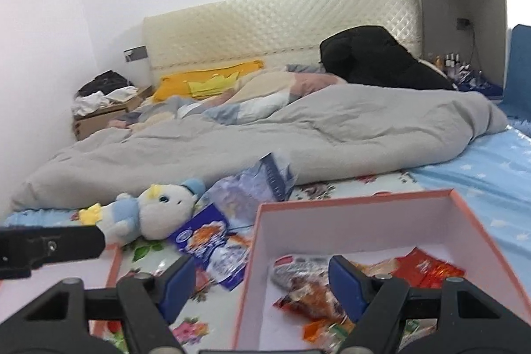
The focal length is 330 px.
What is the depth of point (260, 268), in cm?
48.5
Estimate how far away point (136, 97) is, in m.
1.88
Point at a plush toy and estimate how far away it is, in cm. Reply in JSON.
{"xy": [163, 208], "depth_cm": 62.6}
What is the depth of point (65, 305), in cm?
7.2
